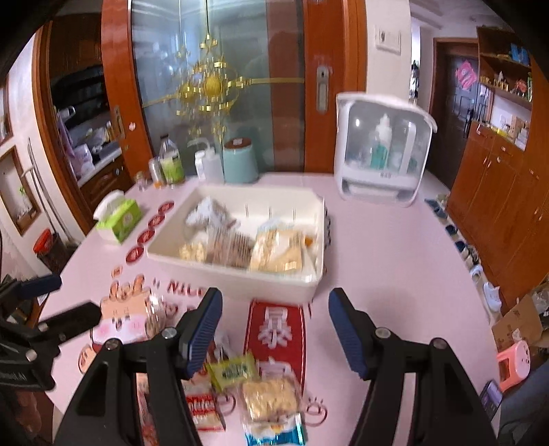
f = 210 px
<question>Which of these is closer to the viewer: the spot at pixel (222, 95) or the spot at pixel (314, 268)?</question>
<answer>The spot at pixel (314, 268).</answer>
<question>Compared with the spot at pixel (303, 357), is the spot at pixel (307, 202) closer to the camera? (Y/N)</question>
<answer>N.</answer>
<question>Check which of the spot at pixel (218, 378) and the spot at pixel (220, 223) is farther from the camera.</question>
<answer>The spot at pixel (220, 223).</answer>
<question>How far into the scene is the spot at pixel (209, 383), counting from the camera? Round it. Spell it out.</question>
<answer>Twenty-four centimetres.</answer>
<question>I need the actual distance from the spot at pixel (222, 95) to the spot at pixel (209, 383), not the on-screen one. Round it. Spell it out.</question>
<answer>Seventy-five centimetres.</answer>
